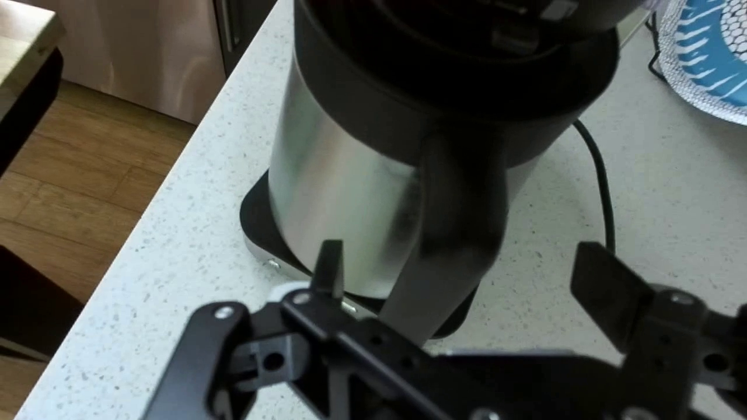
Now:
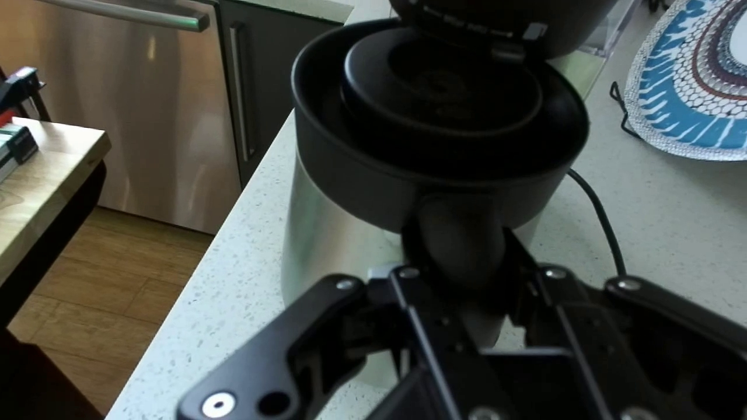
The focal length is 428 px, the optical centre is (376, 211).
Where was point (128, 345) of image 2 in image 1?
[114, 232]
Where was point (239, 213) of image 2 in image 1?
[198, 145]
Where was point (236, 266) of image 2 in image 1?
[191, 210]
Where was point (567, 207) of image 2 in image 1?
[567, 163]
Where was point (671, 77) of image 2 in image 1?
[720, 9]
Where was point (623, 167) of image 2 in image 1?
[639, 117]
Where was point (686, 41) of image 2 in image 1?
out of view
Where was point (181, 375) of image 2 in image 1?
[125, 332]
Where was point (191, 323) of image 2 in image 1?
[137, 273]
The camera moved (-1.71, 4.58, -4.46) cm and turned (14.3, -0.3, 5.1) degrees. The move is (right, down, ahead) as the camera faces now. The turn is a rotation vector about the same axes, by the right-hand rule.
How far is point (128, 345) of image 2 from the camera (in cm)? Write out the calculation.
Match in image 1: (114, 232)
Lens distortion: small
Without the rotation = (114, 232) rotated by (-14.3, 0.3, -5.1) degrees = (111, 367)
Parallax in y = 367 − 345 = 22 px
Pixels from centre = 367 − 211 = 156 px
Depth = (focal length × move down − pixels from centre × move ahead) / parallax = (428 × 4.58 − 156 × (-4.46)) / 22 = (1960.24 − (-695.76)) / 22 = 2656 / 22 = 120.7 cm
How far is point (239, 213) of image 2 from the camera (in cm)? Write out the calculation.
Match in image 1: (198, 145)
Lens distortion: small
Without the rotation = (198, 145) rotated by (-14.3, 0.3, -5.1) degrees = (201, 268)
Parallax in y = 268 − 213 = 55 px
Pixels from centre = 268 − 211 = 57 px
Depth = (focal length × move down − pixels from centre × move ahead) / parallax = (428 × 4.58 − 57 × (-4.46)) / 55 = (1960.24 − (-254.22)) / 55 = 2214.46 / 55 = 40.3 cm
